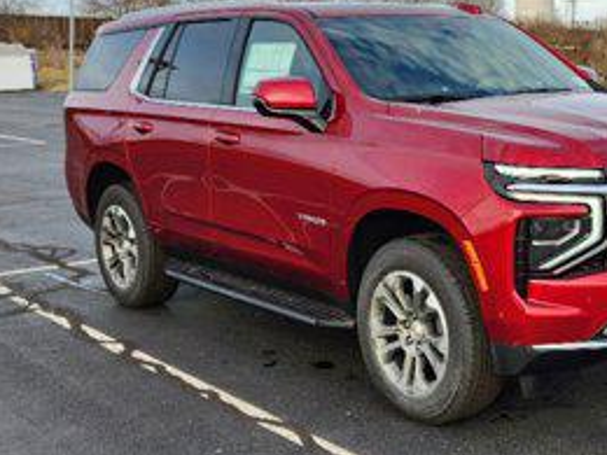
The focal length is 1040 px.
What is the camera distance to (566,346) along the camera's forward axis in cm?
426

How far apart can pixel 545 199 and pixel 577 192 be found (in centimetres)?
14

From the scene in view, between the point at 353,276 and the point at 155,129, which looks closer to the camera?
the point at 353,276

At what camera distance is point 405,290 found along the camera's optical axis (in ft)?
16.1

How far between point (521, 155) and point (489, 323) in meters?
0.75

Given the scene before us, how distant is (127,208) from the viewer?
7.34 meters

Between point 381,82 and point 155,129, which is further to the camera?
point 155,129

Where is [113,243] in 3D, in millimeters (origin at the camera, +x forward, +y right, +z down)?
(7598, -1297, 112)

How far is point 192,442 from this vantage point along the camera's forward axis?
16.2ft

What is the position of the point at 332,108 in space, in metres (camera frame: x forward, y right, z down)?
(5.30, 0.15, -0.60)

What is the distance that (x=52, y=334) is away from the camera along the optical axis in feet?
23.0

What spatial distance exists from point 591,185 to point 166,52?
3.58m

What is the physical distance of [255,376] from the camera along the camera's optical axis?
5821 millimetres

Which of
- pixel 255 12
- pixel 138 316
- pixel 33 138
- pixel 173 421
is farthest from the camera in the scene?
pixel 33 138

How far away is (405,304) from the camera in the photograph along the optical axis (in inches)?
192

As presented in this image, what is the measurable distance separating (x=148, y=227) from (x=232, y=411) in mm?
2116

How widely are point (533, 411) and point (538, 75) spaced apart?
1.94 meters

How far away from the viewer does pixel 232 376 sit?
5.85m

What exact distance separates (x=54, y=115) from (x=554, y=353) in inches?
1142

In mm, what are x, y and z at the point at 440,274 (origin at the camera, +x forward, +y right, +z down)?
(4611, 605, 208)

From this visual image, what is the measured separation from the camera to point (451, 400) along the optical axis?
4691mm

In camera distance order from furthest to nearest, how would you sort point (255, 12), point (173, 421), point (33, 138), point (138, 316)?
point (33, 138) > point (138, 316) > point (255, 12) > point (173, 421)
